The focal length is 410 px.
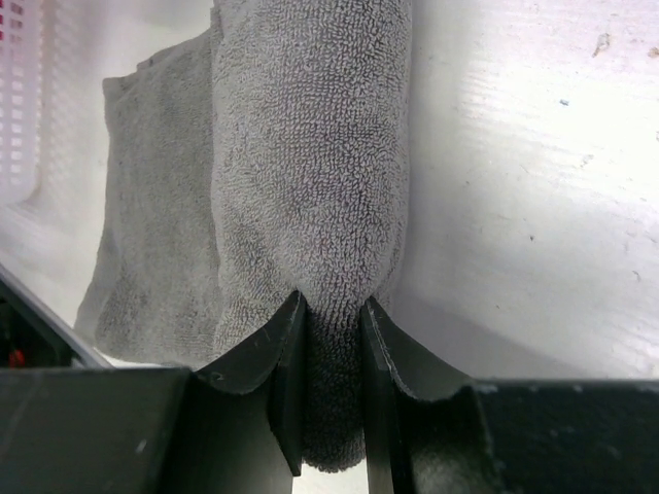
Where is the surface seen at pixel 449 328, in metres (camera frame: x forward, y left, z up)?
(0.170, -0.047, -0.032)

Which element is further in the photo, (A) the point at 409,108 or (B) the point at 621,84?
(A) the point at 409,108

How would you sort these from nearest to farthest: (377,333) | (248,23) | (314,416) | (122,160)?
(377,333) < (314,416) < (248,23) < (122,160)

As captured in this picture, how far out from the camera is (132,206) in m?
0.250

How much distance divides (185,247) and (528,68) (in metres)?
0.189

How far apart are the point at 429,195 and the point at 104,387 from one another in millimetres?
151

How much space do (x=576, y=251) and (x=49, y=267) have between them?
39.0cm

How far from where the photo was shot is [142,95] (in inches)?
9.35

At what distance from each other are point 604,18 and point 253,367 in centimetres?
15.4

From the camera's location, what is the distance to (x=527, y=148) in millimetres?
148

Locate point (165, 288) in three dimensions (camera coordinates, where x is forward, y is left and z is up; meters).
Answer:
(0.239, 0.102, -0.021)

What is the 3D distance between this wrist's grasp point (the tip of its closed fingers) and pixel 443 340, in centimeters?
5.5

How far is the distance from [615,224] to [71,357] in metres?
0.389

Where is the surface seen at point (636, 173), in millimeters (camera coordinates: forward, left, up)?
(132, -99, 26)

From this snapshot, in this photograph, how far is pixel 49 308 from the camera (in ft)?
1.160

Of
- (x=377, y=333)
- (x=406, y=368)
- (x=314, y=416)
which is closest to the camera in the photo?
(x=406, y=368)

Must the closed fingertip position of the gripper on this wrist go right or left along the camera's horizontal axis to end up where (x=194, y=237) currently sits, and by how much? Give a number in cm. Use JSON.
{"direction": "left", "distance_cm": 7.9}

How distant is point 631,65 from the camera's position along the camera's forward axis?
0.130 m

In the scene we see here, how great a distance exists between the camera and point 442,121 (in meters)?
0.163

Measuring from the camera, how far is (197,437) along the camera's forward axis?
0.043 m

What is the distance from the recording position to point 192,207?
0.227 m

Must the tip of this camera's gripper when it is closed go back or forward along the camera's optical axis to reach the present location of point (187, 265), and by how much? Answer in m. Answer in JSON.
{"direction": "forward", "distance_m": 0.081}

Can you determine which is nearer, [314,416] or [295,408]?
[295,408]

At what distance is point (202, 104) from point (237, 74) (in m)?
0.075

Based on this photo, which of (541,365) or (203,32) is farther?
(203,32)

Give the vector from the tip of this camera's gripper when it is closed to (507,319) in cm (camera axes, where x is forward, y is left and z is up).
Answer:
(0.8, -6.8, -0.8)

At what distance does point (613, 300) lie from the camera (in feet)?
0.456
